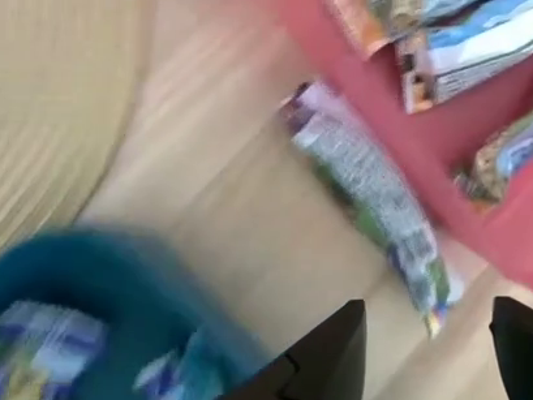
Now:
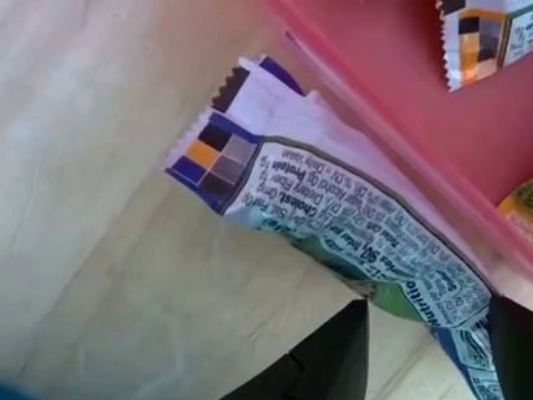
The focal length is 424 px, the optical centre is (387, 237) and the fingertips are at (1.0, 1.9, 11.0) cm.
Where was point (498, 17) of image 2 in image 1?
[430, 77]
